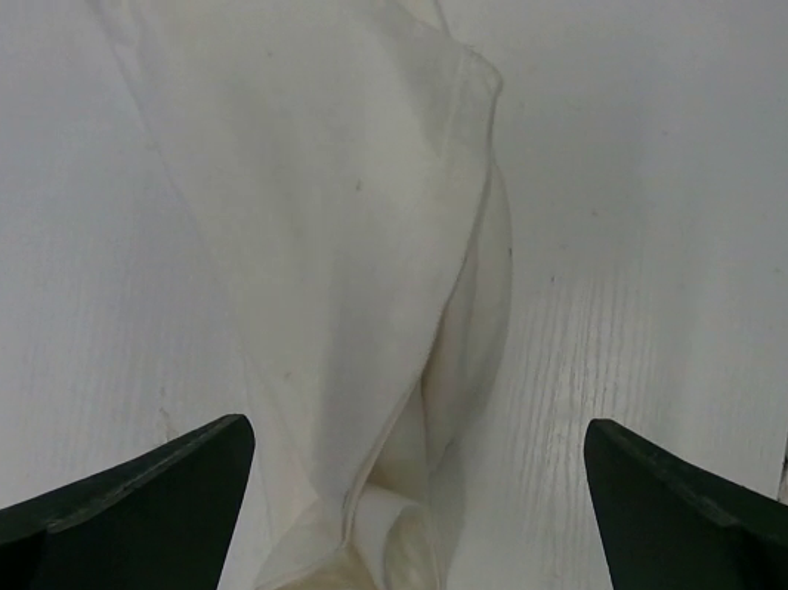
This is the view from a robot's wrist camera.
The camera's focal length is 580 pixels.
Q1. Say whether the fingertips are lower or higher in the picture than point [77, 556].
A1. higher

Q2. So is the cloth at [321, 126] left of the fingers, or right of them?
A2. left

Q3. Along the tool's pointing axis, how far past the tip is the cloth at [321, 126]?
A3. 6.7 inches

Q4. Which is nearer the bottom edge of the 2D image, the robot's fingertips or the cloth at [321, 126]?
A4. the robot's fingertips

